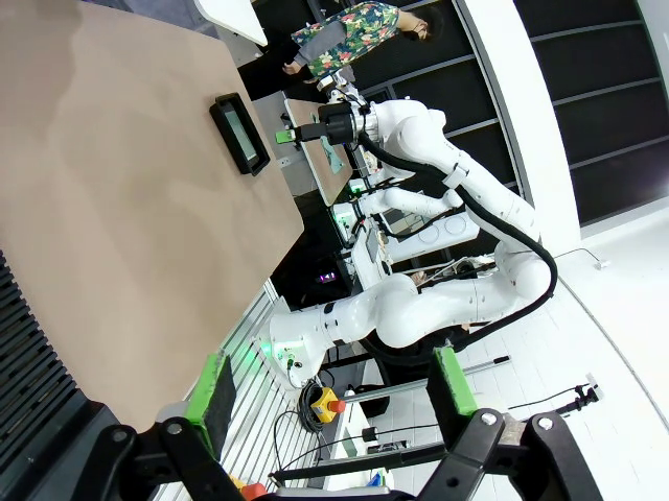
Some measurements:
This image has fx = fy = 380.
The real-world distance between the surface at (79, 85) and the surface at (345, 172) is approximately 92 in.
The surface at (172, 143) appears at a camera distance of 23 in.
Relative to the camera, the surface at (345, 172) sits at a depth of 104 in.
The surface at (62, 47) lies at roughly 14 in from the camera.
